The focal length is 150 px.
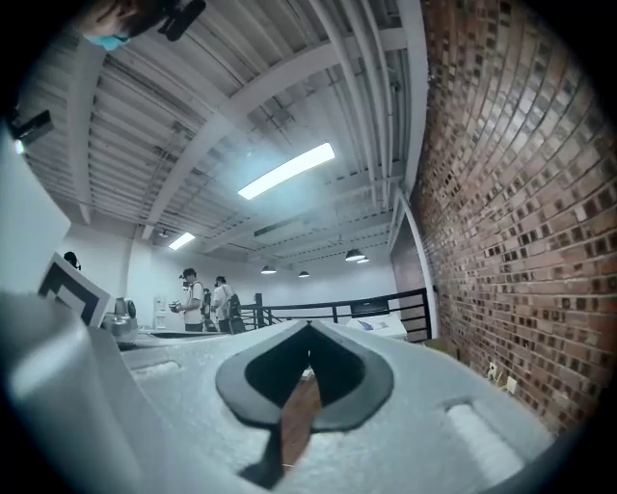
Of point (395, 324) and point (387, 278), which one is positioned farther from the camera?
point (387, 278)

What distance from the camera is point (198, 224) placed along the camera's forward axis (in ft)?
10.493

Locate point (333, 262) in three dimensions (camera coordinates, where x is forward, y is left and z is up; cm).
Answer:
(704.0, -110.7, -68.1)

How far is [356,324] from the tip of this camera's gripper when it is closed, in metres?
1.718

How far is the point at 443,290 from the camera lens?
1.426m

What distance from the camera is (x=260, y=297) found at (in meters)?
4.564

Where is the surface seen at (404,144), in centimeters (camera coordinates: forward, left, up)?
(170.4, -141.3, 157.3)

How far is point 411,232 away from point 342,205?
5.017 ft

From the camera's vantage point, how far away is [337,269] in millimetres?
6928

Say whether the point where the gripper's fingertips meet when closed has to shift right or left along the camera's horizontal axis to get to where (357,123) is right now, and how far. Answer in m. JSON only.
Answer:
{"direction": "right", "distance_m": 0.588}

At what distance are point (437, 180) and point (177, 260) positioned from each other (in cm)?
590.9

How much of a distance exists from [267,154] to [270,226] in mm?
1836

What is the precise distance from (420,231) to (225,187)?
3311 millimetres

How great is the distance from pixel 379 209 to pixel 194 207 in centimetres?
440.7

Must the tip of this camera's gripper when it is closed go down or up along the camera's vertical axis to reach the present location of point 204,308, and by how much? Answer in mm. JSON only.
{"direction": "down", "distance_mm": 888}

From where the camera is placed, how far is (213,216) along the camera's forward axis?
3.019 metres

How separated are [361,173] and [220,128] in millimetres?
2128

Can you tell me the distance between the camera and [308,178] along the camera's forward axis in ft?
7.779

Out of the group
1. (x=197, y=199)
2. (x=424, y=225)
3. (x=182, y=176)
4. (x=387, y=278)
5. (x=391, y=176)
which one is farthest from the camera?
(x=387, y=278)

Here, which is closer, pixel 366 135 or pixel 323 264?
pixel 366 135

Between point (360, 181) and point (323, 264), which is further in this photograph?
point (323, 264)

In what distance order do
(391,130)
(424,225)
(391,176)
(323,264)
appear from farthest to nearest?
(323,264)
(391,176)
(424,225)
(391,130)

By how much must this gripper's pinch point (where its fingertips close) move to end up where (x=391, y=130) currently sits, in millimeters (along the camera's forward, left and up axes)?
(1058, -855, 1282)

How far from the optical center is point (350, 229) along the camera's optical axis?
163.27 inches

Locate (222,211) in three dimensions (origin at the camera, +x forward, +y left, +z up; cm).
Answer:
(290.3, 193.9, 81.9)

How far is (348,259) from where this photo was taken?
3776mm

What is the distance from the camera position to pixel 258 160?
185.3 cm
